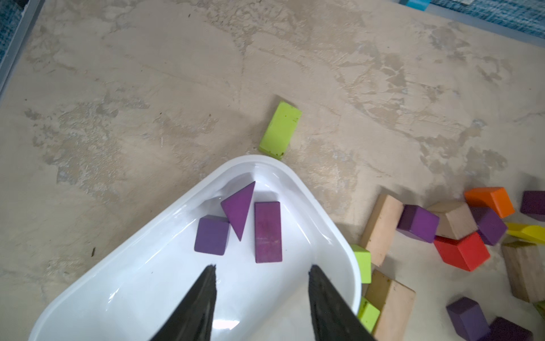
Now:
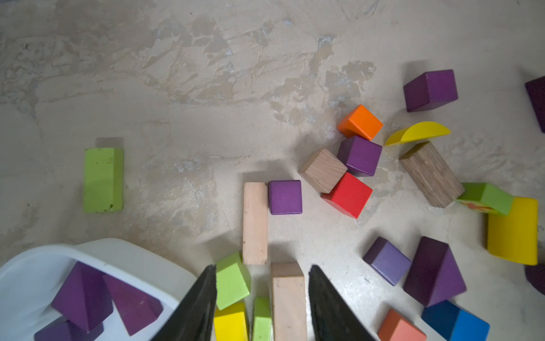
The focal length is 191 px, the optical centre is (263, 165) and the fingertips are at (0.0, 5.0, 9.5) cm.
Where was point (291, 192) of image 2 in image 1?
[428, 222]
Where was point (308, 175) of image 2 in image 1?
[446, 217]
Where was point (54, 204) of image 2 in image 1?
[230, 126]
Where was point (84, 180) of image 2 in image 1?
[266, 123]
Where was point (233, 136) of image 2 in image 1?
[384, 154]
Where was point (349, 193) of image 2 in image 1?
[472, 249]
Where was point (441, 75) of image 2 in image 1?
out of view
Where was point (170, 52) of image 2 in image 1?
[362, 66]
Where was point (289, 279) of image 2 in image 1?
[404, 289]
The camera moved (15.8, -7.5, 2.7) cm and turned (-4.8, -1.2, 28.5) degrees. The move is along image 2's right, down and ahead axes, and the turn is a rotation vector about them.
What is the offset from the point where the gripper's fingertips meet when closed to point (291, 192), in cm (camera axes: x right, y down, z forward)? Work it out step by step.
In image 1: (428, 222)
Lens distortion: small
Corrected for the turn = (428, 222) rotated by (4.8, 1.2, -28.5) degrees = (438, 119)
Shift in x = 438 - 291 = 147 px
Pixels from centre = 438 - 263 = 175 px
Depth = (focal length × move right - pixels from centre × move ahead) / shift = (191 × 15.8 - 175 × 2.7) / 147 = (3017.8 - 472.5) / 147 = 2545.3 / 147 = 17.3 cm
Right of the camera = (x - centre x) × depth / focal length = (291 - 263) × 17.3 / 191 = 2.5 cm
Down from the camera = (y - centre y) × depth / focal length = (192 - 165) × 17.3 / 191 = 2.4 cm
Offset = (right, down, depth) - fingertips = (2.5, 2.4, 17.3) - (0.0, 5.0, 9.5) = (2.5, -2.6, 7.8) cm
Would the fingertips close on that exact spot? no
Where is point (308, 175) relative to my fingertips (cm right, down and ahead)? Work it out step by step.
In image 1: (446, 217)
Lens distortion: small
Corrected for the turn = (446, 217) rotated by (4.8, 1.2, -28.5) degrees = (453, 106)
Shift in x = 453 - 308 = 145 px
Pixels from centre = 453 - 263 = 190 px
Depth = (focal length × move right - pixels from centre × move ahead) / shift = (191 × 15.8 - 190 × 2.7) / 145 = (3017.8 - 513) / 145 = 2504.8 / 145 = 17.3 cm
Right of the camera = (x - centre x) × depth / focal length = (308 - 263) × 17.3 / 191 = 4.1 cm
Down from the camera = (y - centre y) × depth / focal length = (175 - 165) × 17.3 / 191 = 0.9 cm
Offset = (right, down, depth) - fingertips = (4.1, 0.9, 17.3) - (0.0, 5.0, 9.5) = (4.1, -4.1, 7.8) cm
Would the fingertips close on that exact spot? no
